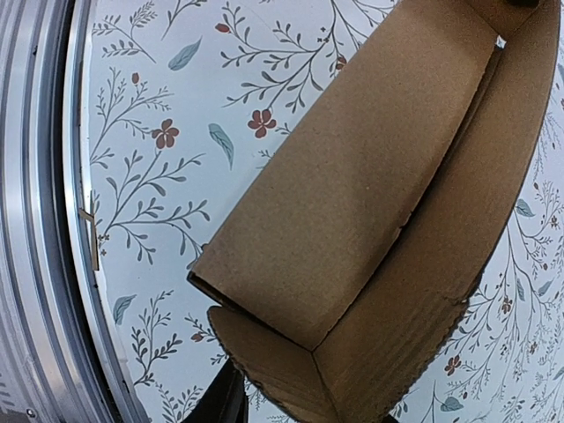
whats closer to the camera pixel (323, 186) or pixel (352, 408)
Pixel (352, 408).
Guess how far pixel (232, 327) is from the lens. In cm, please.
Around 8.9 cm.
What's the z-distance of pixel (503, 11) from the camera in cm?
Around 9.1 cm.
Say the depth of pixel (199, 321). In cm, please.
Around 18.5 cm.
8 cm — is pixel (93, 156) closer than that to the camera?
No.
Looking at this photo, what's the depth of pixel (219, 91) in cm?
Around 18.4 cm.
